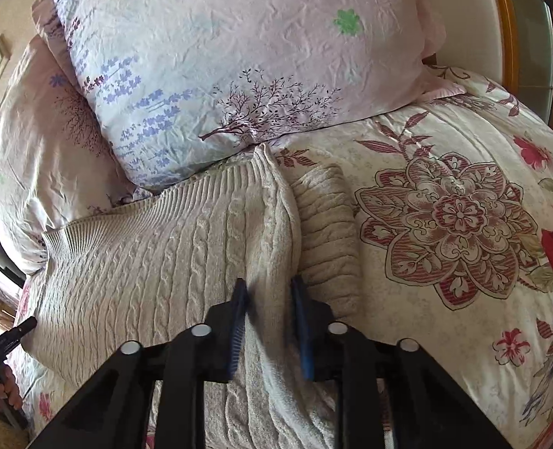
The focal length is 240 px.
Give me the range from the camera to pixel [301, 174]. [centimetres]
About 20.5 cm

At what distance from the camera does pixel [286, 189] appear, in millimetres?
About 160 mm

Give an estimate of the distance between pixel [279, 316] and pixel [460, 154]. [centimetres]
About 19.5 cm

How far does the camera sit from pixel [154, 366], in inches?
About 2.4 in

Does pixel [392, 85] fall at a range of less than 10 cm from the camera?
Nope

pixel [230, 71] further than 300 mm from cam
Nope

